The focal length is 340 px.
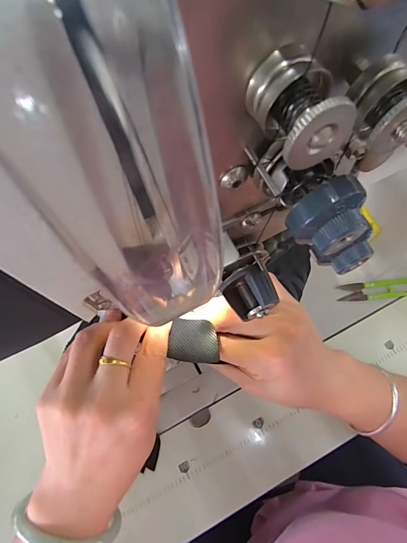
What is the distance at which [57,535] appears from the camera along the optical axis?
0.206 meters

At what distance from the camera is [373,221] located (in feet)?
1.301

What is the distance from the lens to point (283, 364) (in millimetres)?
215

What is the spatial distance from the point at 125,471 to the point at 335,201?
20.5 cm

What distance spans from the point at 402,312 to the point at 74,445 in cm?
43.1

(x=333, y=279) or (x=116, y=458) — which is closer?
(x=116, y=458)

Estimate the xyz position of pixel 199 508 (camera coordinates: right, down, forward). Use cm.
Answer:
(-0.4, 26.4, 36.1)

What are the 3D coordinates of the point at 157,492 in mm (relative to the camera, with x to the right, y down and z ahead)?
(-51, 250, 373)

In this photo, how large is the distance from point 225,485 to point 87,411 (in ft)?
0.842

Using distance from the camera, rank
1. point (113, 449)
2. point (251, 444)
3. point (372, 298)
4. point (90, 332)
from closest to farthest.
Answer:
point (113, 449) → point (90, 332) → point (251, 444) → point (372, 298)

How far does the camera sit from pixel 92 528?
0.211 meters

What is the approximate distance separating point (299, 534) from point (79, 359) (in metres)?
0.279

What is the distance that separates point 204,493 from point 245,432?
0.262ft

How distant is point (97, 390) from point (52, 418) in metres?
0.030

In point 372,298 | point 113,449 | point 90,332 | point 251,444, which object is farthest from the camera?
point 372,298

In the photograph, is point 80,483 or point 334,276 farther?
point 334,276

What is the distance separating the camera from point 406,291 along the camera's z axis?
453 millimetres

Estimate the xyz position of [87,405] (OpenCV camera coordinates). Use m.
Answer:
(-0.065, 0.077, 0.195)

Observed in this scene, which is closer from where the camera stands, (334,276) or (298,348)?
(298,348)

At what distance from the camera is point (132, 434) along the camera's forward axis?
7.73 inches

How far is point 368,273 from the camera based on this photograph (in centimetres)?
45.2

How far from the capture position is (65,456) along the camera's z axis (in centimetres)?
20.4

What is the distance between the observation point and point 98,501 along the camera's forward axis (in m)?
0.208
